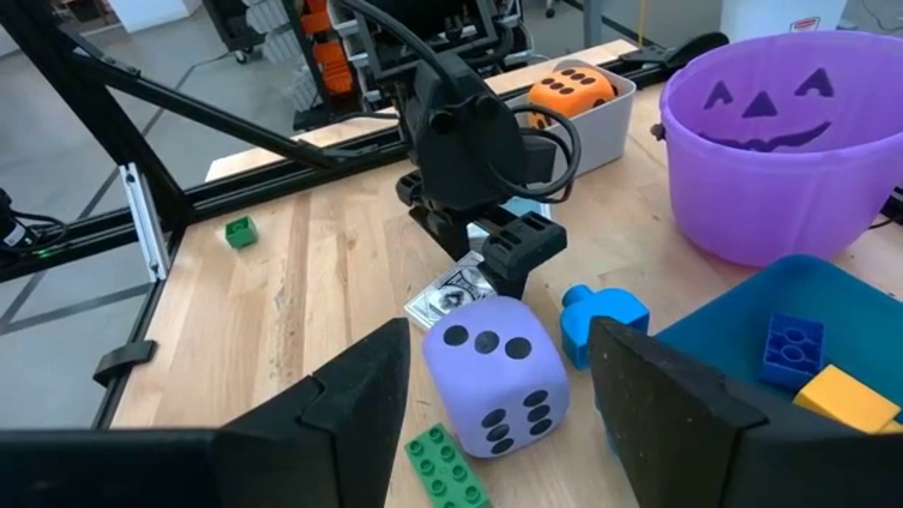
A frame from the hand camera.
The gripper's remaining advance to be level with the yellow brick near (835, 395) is 13 centimetres.
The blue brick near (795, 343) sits 30 centimetres from the gripper's fingertips.
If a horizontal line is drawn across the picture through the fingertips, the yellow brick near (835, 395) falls below it.
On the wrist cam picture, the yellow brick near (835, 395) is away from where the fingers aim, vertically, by 12 centimetres down.
